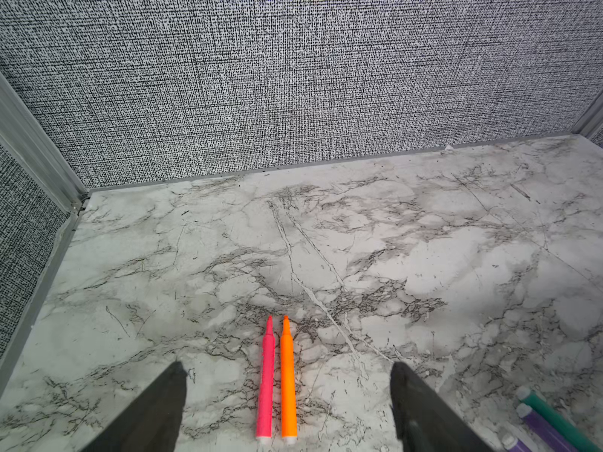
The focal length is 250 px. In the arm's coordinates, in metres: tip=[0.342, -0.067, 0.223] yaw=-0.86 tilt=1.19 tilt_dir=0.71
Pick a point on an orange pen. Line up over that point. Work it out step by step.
Orange pen: pixel (285, 341)
Where the gripper would land: (285, 433)
Offset right in the picture ≈ 0.000 m
Offset up in the picture ≈ 0.083 m
Picture right, in the arm's axes = (cos(yaw), sin(yaw)) = (cos(-0.86), sin(-0.86)) = (0.652, -0.758)
Picture up, in the arm's axes = (-sin(yaw), cos(yaw)) = (0.758, 0.652)
Move = offset right × picture right + offset up × picture up = 0.000 × (0.652, -0.758) + 0.083 × (0.758, 0.652) = (0.063, 0.054) m
Target = tip + move = (0.342, -0.067) + (0.063, 0.054) = (0.405, -0.013) m
Length of the move = √(0.063² + 0.054²) = 0.083 m
Lined up before moving (within 0.02 m)? 0.083 ≥ 0.02, so no
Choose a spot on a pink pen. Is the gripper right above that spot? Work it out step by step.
Pink pen: pixel (263, 435)
Where the gripper would land: (285, 433)
Offset right in the picture ≈ -0.023 m
Offset up in the picture ≈ -0.002 m
Picture right, in the arm's axes = (cos(yaw), sin(yaw)) = (cos(-0.86), sin(-0.86)) = (0.652, -0.758)
Picture up, in the arm's axes = (-sin(yaw), cos(yaw)) = (0.758, 0.652)
Move = offset right × picture right + offset up × picture up = -0.023 × (0.652, -0.758) + (-0.002) × (0.758, 0.652) = (-0.017, 0.016) m
Target = tip + move = (0.342, -0.067) + (-0.017, 0.016) = (0.325, -0.051) m
Length of the move = √((-0.017)² + 0.016²) = 0.023 m
Lined up (within 0.02 m)? 0.023 ≥ 0.02, so no
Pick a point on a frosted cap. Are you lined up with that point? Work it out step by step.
Frosted cap: pixel (524, 410)
Where the gripper would land: (285, 433)
Offset right in the picture ≈ 0.252 m
Offset up in the picture ≈ 0.018 m
Picture right, in the arm's axes = (cos(yaw), sin(yaw)) = (cos(-0.86), sin(-0.86)) = (0.652, -0.758)
Picture up, in the arm's axes = (-sin(yaw), cos(yaw)) = (0.758, 0.652)
Move = offset right × picture right + offset up × picture up = 0.252 × (0.652, -0.758) + 0.018 × (0.758, 0.652) = (0.178, -0.179) m
Target = tip + move = (0.342, -0.067) + (0.178, -0.179) = (0.520, -0.246) m
Length of the move = √(0.178² + (-0.179)²) = 0.252 m
Lined up (within 0.02 m)? 0.252 ≥ 0.02, so no
